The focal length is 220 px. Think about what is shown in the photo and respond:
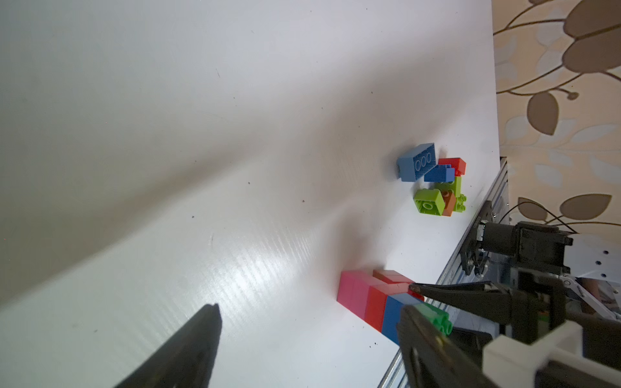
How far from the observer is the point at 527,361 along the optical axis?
0.357 ft

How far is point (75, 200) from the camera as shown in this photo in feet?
0.36

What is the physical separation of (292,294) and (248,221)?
0.08 metres

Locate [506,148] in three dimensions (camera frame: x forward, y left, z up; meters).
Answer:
(0.652, -0.593, 0.125)

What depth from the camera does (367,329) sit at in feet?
0.89

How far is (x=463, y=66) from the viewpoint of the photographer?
0.41 meters

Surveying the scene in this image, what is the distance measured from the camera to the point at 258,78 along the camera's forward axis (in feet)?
0.54

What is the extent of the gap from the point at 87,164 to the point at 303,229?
5.83 inches

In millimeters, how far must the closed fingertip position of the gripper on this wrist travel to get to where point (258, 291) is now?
94

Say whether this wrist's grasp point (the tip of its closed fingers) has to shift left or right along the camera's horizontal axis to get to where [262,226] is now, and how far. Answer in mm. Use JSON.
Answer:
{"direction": "left", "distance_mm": 38}

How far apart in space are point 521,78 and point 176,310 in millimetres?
843

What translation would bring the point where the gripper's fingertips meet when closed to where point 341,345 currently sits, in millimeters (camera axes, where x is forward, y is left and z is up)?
(147, -35, -109)

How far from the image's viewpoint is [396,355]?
319 millimetres

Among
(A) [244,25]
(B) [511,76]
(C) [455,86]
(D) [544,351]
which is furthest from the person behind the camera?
(B) [511,76]

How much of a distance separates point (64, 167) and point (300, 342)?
0.21 meters

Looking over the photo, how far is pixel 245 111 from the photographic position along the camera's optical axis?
0.16 meters

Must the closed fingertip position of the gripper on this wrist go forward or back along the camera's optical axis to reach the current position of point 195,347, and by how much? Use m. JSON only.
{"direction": "back", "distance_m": 0.019}

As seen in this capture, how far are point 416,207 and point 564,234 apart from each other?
305 millimetres

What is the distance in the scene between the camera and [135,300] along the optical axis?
0.13 metres

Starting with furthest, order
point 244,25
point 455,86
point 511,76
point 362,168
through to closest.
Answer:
1. point 511,76
2. point 455,86
3. point 362,168
4. point 244,25

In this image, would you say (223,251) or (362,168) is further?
(362,168)

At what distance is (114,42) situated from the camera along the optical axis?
116 millimetres

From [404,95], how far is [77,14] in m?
0.31

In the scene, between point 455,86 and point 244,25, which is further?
point 455,86

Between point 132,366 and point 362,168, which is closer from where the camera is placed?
point 132,366

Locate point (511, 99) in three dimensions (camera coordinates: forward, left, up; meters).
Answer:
(0.594, -0.555, 0.242)

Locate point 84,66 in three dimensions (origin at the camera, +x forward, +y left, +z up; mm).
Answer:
(110, 114, 60)
